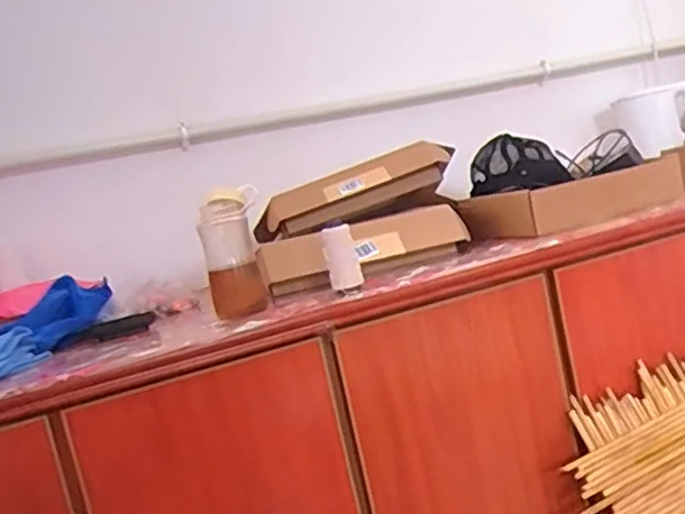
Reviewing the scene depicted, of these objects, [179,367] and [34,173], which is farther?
[34,173]

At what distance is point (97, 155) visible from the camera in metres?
1.599

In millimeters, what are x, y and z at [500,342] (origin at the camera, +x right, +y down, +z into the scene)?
(248, 135, 1080)

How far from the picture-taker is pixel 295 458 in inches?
40.61

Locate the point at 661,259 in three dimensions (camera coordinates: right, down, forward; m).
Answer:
(0.538, 0.005, 1.155)

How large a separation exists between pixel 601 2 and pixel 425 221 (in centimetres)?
106.4

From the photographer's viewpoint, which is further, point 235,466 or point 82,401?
point 235,466

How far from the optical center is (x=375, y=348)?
1045 mm

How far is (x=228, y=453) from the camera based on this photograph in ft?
3.303

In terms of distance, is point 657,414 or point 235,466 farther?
point 657,414

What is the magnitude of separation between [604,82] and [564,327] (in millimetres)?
975

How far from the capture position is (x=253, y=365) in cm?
100.0

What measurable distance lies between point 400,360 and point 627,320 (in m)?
0.403

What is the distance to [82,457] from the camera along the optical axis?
93.3cm

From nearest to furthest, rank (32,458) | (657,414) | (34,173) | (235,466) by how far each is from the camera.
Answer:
(32,458) < (235,466) < (657,414) < (34,173)

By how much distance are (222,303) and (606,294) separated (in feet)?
2.066

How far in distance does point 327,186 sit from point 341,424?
0.559 m

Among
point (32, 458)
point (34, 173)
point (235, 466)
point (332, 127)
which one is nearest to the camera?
point (32, 458)

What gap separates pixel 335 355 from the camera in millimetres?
1034

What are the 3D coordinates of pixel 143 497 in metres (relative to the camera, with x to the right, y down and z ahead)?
(-0.281, 0.340, 0.967)

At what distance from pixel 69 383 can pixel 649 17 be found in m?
1.715

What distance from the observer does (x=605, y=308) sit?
113.8cm

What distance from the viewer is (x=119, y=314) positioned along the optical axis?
1.228 meters
